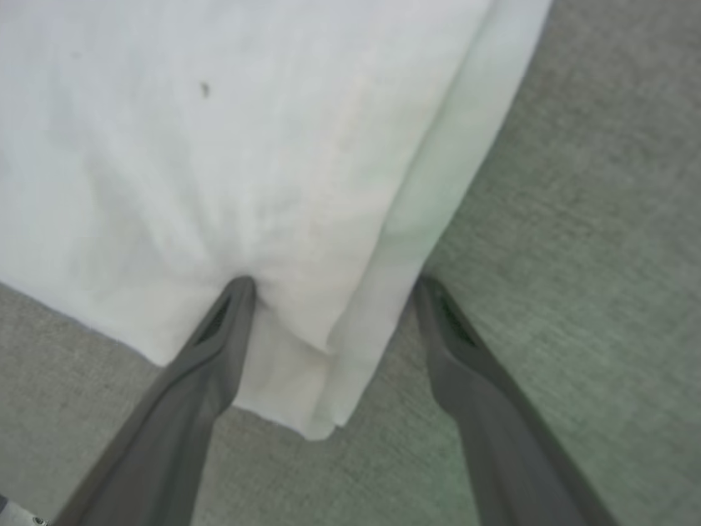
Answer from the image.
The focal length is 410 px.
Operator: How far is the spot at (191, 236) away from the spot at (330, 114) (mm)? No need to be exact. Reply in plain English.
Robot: I get 52 mm.
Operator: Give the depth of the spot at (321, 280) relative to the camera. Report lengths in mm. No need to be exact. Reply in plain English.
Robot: Looks like 110 mm.
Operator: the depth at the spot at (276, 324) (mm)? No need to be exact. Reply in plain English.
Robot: Its depth is about 112 mm.
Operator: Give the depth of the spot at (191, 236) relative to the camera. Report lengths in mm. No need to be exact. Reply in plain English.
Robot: It's about 115 mm away.
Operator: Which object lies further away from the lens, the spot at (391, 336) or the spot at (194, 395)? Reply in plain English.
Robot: Farther: the spot at (391, 336)
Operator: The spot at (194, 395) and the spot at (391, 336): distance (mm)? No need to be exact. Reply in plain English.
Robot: Roughly 58 mm.
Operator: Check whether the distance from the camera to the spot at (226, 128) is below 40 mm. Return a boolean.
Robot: False
